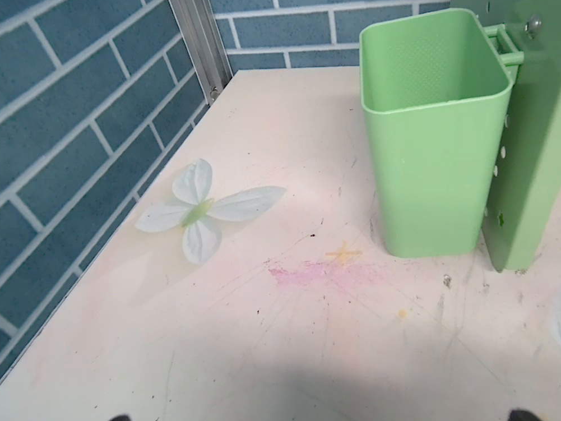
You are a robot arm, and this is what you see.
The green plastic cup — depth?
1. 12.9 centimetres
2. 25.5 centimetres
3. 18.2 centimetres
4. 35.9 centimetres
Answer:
3
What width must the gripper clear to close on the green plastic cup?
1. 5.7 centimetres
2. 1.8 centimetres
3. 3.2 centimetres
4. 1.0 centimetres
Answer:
1
